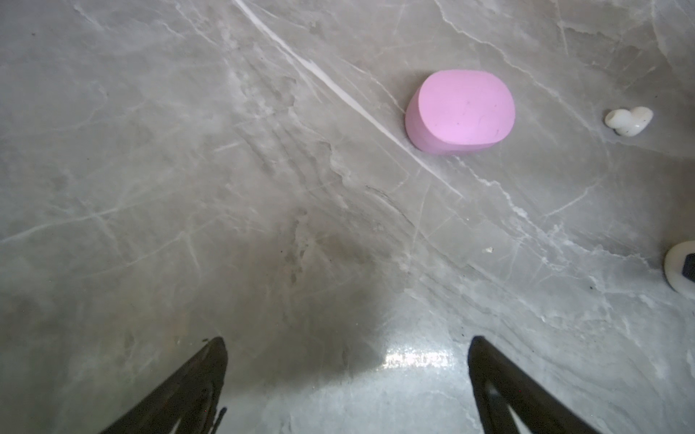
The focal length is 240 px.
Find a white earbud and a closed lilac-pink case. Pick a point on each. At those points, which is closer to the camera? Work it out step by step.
White earbud: pixel (629, 120), depth ≈ 17.1 cm
Closed lilac-pink case: pixel (460, 112), depth ≈ 13.0 cm
Compare the depths: 13.0 < 17.1
Closer: closed lilac-pink case
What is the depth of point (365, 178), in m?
0.14
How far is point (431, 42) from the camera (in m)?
0.16
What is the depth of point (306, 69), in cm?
14.5
